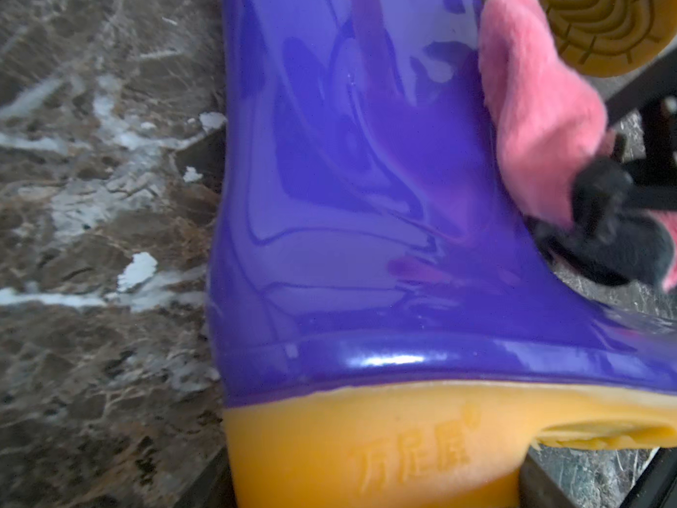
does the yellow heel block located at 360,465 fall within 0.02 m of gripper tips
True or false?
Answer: false
